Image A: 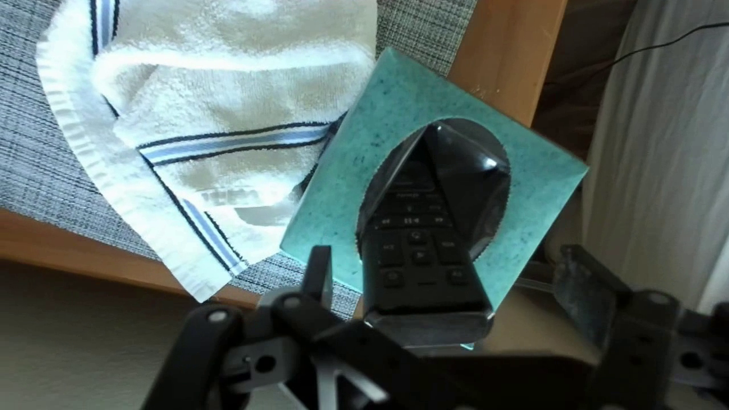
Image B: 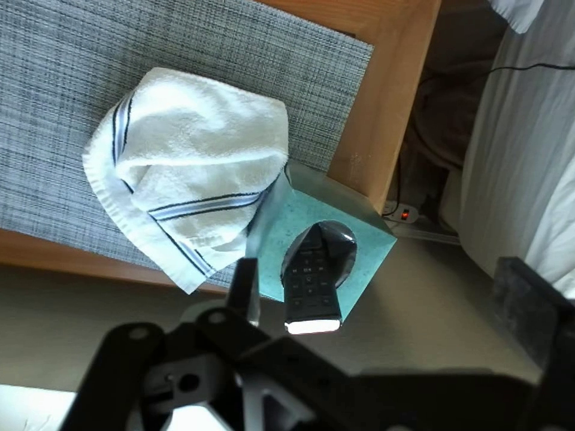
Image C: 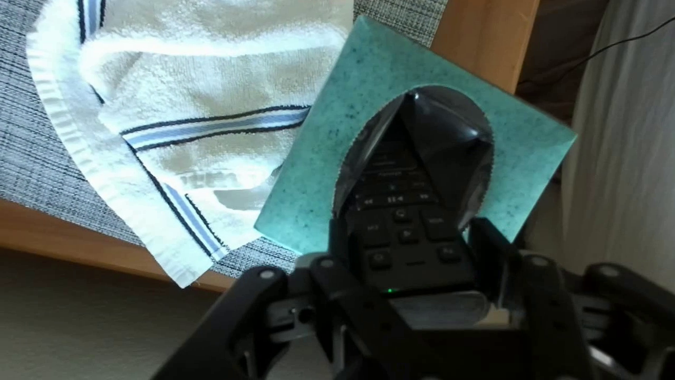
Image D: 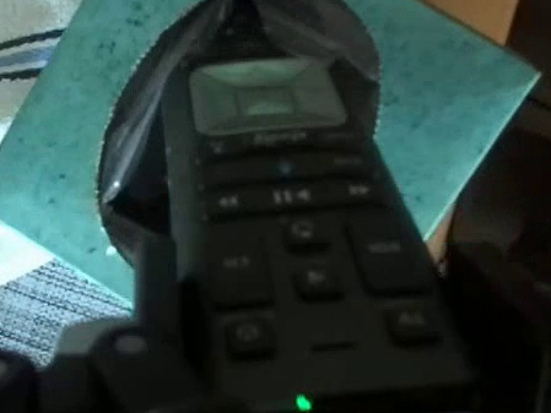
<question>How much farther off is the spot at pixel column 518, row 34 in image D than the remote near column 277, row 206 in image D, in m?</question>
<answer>0.779 metres</answer>
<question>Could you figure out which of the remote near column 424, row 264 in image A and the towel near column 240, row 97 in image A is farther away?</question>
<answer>the towel</answer>
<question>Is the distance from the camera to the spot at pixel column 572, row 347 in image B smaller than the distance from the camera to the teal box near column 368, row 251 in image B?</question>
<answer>yes</answer>
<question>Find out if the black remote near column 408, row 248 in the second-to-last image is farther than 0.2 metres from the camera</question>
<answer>no</answer>
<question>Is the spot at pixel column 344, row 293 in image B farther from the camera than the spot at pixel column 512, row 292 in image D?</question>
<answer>yes</answer>
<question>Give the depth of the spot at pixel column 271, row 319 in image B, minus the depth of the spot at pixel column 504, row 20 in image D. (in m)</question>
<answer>0.251 metres</answer>
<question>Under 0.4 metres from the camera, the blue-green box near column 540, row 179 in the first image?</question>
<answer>yes</answer>
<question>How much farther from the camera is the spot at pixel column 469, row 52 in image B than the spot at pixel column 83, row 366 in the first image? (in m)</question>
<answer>0.553 metres</answer>
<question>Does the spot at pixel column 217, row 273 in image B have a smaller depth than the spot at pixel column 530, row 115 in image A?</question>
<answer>no</answer>
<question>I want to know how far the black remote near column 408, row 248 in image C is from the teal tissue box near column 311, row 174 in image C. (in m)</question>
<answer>0.058 metres</answer>
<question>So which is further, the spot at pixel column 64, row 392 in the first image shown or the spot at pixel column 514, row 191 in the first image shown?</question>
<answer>the spot at pixel column 64, row 392 in the first image shown</answer>
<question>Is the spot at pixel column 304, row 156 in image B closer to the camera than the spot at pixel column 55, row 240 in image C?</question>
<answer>no</answer>
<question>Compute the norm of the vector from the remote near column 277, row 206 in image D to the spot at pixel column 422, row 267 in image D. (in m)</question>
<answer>0.028 metres</answer>
